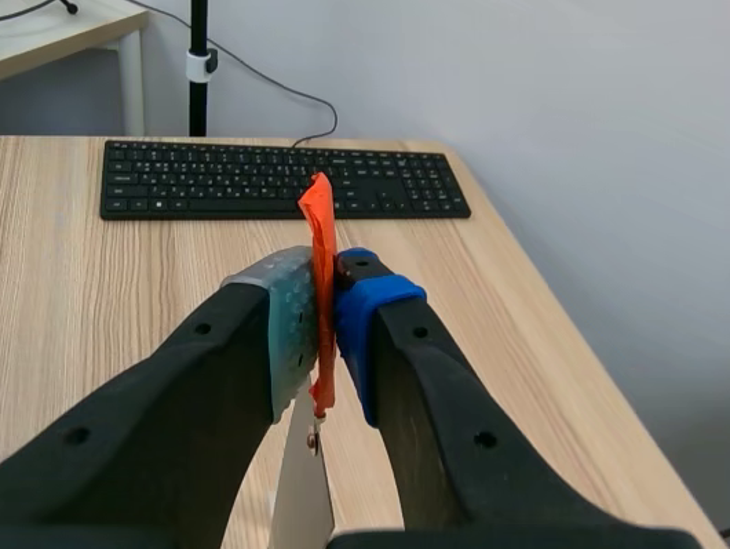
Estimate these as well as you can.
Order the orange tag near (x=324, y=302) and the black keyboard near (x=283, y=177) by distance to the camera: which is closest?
the orange tag
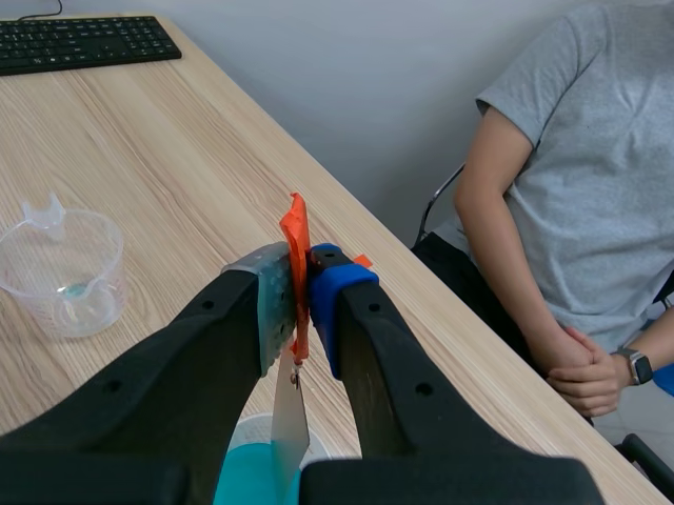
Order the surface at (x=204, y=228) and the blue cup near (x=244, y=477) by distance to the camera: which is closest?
the blue cup near (x=244, y=477)
